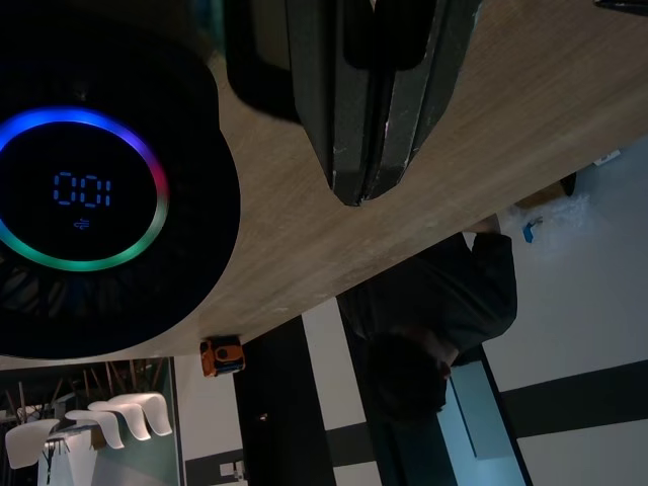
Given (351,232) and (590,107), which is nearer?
(590,107)

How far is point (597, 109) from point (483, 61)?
0.648ft

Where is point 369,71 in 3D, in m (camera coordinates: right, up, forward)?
(0.007, 0.029, 0.064)

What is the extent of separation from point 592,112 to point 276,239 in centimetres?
39.8

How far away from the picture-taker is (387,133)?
0.077m

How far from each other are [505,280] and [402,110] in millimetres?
1065

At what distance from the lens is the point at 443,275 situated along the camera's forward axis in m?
1.038

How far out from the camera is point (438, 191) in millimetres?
530

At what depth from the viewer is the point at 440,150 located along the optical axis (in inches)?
17.14

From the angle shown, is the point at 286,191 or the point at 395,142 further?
the point at 286,191

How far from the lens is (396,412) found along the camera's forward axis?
3.145ft

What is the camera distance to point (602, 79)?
0.382 m

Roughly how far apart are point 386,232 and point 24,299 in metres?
0.499

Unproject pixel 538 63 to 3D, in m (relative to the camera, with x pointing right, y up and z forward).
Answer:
(0.181, 0.162, 0.340)

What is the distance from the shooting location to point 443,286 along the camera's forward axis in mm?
1046

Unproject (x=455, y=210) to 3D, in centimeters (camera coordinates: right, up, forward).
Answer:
(19.1, 6.4, 59.6)

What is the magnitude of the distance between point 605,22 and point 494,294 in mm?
796

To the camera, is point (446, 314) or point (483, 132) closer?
point (483, 132)

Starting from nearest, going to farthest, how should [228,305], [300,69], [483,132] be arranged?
[300,69], [483,132], [228,305]

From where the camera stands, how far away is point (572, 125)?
0.448m

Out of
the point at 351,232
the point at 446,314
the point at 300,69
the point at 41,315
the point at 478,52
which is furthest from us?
the point at 446,314

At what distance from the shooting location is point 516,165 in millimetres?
510

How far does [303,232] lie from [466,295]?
627 millimetres
